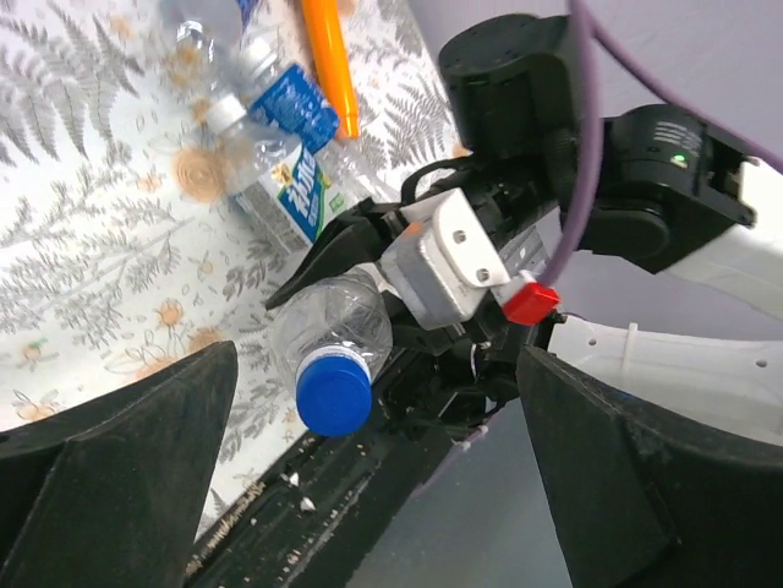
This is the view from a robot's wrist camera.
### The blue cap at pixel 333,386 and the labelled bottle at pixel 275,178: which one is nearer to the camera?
The blue cap

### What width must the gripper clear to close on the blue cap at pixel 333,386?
0.029 m

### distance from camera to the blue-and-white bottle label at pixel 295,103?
0.395 m

